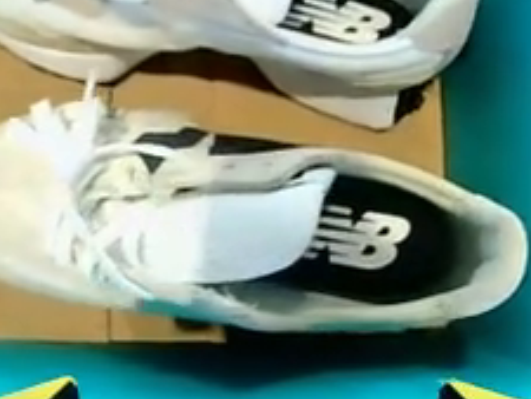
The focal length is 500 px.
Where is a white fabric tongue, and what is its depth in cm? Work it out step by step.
Location: (215, 234)
Endpoints: (231, 191), (248, 279)
Apparent size = √((248 − 231)² + (279 − 191)²) = 90 px
True size ≈ 3.2 cm
Distance = focal length × true size ÷ apparent size = 500 × 3.2 ÷ 90 = 17.8 cm
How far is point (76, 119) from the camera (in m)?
0.212
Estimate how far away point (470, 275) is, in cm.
20.3
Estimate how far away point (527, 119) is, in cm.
21.1
